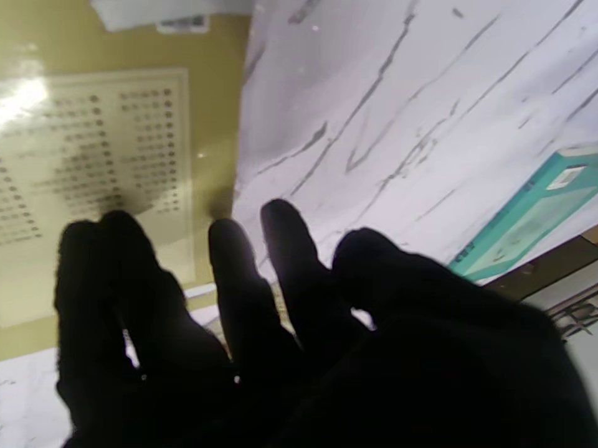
The vector from the surface at (131, 246) to the surface at (534, 122) has a length of 276 mm.
Looking through the camera, the surface at (507, 231) is about 367 mm away.
The real-world distance between the surface at (540, 201) and the surface at (398, 170) is approximately 222 mm.
The straight-line distance between the surface at (395, 216) and the surface at (507, 231) is 185 mm.
Between the surface at (131, 246) and the surface at (438, 50), the lens is nearest to the surface at (131, 246).
The image puts the surface at (395, 216) at a depth of 245 mm.
Of the surface at (398, 170) and the surface at (534, 122), the one sitting further away is the surface at (534, 122).
Along the camera's viewing axis, the surface at (540, 201) is 354 mm out.
